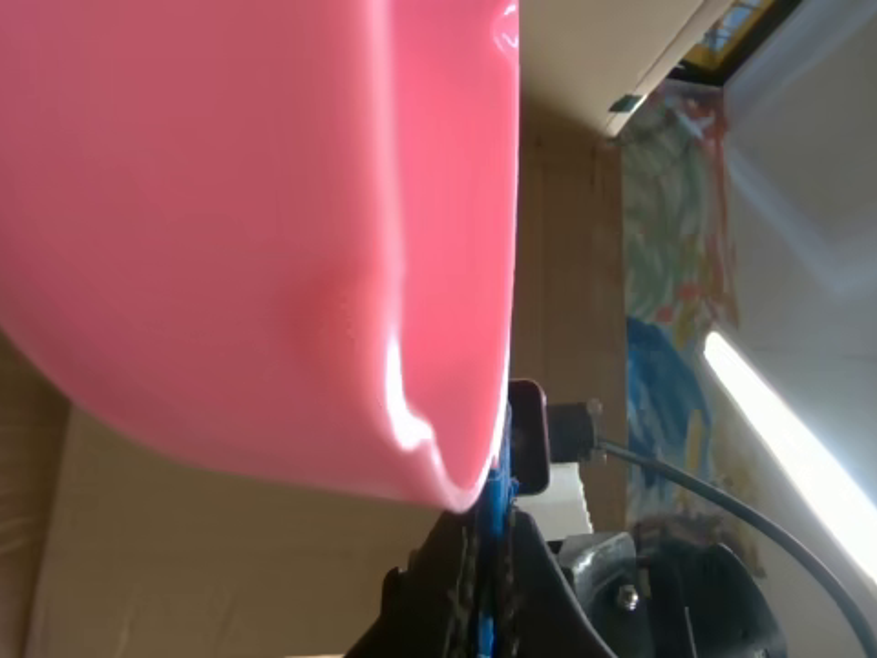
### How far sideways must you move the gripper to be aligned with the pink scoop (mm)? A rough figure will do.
It comes to 35 millimetres to the left.

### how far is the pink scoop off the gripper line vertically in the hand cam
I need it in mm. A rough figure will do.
That's 61 millimetres up, gripper frame.

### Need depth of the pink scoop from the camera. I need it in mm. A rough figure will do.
It's about 54 millimetres away.

